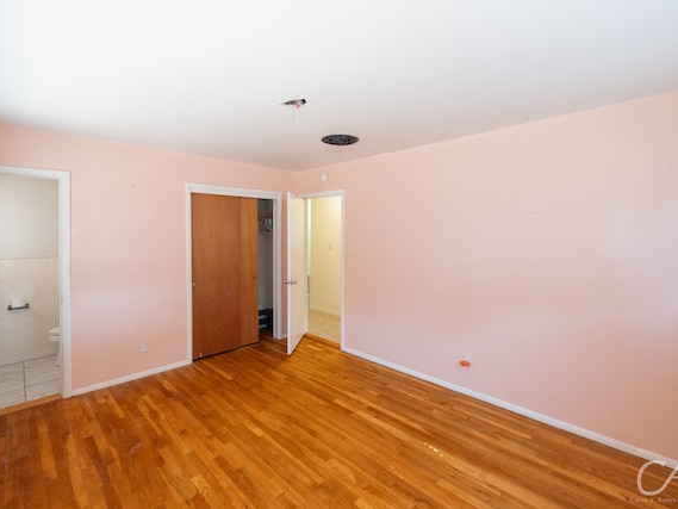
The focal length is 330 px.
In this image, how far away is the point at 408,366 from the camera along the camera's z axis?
356cm

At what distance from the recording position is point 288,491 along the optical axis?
1933 mm

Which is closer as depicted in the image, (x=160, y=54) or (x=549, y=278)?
(x=160, y=54)

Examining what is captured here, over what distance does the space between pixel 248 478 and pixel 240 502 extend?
18 centimetres

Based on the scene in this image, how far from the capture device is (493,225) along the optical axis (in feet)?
9.42

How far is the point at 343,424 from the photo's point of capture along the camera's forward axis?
2.60 m

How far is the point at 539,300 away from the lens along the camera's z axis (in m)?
2.64

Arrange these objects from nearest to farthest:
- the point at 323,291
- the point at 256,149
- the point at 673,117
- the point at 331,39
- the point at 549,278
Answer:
the point at 331,39
the point at 673,117
the point at 549,278
the point at 256,149
the point at 323,291

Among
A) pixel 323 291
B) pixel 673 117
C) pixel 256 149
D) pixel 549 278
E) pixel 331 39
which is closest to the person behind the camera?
pixel 331 39

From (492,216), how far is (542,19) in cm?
172

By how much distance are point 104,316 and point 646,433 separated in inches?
175

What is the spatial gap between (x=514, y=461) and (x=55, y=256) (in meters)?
4.96

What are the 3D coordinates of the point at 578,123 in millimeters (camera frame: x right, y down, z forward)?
(1722, -943, 2398)

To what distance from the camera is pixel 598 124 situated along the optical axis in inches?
91.3

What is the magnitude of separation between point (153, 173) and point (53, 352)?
8.30 ft

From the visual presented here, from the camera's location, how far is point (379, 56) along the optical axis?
163cm

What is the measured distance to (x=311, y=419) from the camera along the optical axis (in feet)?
8.82

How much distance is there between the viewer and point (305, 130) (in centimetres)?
276

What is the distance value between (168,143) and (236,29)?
217 cm

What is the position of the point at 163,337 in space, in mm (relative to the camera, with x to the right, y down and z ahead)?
(-1895, 901, 3596)

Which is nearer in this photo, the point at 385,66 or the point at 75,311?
the point at 385,66

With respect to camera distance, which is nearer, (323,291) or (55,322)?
(55,322)

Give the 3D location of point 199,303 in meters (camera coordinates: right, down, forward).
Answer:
(-1.65, 0.58, 3.93)
